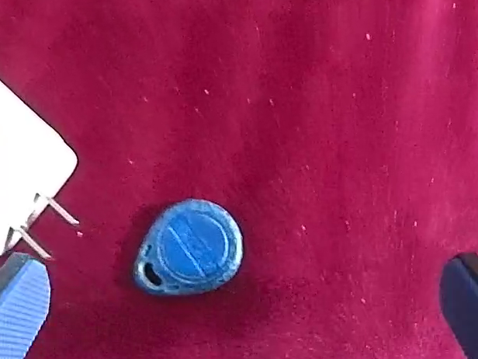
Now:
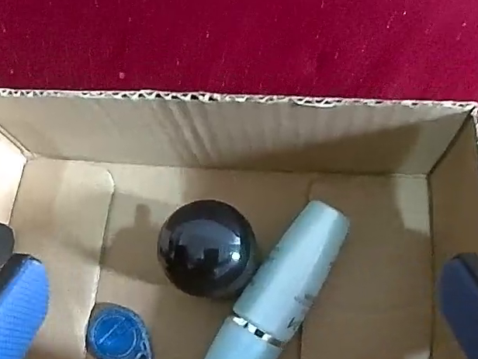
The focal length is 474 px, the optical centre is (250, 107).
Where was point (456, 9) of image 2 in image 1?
out of view
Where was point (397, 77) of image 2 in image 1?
out of view
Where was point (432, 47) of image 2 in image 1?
out of view
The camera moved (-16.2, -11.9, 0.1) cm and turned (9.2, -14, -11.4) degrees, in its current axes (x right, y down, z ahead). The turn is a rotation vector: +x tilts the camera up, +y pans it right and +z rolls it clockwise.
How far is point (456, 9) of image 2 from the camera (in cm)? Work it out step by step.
Match in image 1: out of view, so can't triangulate
Depth ≈ 24.1 cm
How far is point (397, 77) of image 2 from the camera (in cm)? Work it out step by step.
Match in image 1: out of view, so can't triangulate
Depth ≈ 22.8 cm
